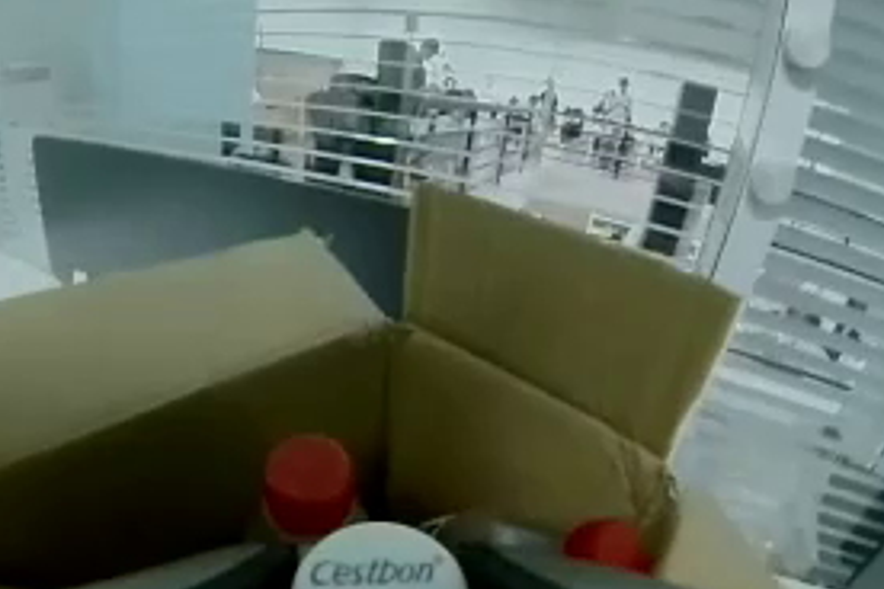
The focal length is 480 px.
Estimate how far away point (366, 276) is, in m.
0.44
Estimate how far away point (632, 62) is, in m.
0.32
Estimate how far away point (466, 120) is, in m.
0.41
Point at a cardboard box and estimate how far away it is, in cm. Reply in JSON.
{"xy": [59, 440], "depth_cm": 17.7}
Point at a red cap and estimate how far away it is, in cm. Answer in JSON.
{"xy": [309, 478], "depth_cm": 15.9}
